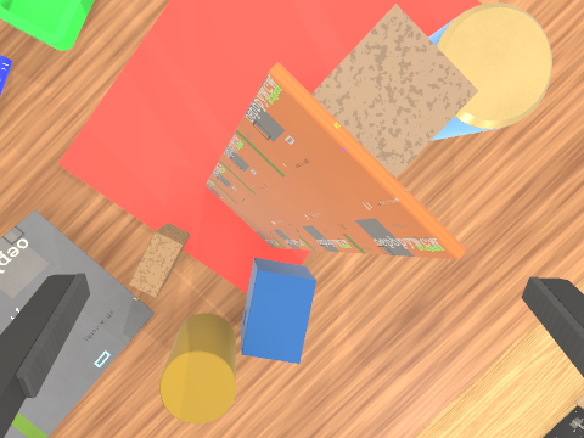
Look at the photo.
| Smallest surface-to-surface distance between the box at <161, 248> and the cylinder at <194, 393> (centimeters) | 4.0 cm |
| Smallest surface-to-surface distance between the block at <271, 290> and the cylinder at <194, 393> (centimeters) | 0.6 cm |
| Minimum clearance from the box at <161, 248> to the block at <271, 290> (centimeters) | 5.8 cm |
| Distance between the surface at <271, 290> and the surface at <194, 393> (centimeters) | 9.1 cm |
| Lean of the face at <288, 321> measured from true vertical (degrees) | 90° |
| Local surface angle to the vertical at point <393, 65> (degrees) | 90° |
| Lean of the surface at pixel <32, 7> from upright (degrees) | 90° |
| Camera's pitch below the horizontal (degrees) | 80° |
